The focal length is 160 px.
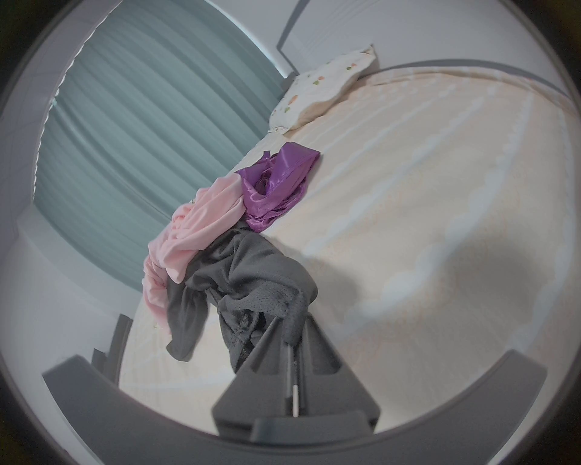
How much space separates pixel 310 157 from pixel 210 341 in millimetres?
278

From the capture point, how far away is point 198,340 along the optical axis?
17.2 cm

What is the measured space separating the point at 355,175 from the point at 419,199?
7.9 cm

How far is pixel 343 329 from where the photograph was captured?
0.088 meters

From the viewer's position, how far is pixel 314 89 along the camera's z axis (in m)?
0.394

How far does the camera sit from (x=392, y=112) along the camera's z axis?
192mm

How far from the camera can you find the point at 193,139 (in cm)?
109.6

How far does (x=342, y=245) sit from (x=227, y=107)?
1501 mm

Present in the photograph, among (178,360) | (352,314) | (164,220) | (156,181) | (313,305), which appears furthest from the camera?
(164,220)

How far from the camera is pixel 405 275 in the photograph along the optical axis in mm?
82

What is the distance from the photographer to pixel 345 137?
0.231 metres

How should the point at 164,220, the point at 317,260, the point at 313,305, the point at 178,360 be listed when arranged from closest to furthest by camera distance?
the point at 313,305 < the point at 317,260 < the point at 178,360 < the point at 164,220

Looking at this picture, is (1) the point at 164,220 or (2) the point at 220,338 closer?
(2) the point at 220,338

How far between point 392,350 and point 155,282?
305 millimetres

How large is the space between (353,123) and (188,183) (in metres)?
1.526

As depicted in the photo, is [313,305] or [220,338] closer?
[313,305]

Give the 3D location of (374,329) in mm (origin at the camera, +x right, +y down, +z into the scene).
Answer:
(50, 57, 76)

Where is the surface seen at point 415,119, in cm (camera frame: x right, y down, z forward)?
(17.1, -15.4, 14.8)

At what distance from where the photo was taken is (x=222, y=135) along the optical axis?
3.782 ft

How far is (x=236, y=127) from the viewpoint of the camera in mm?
1155

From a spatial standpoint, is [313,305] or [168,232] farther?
[168,232]

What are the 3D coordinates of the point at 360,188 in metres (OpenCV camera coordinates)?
(0.071, -0.044, 0.147)

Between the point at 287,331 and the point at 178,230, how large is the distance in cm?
21.4
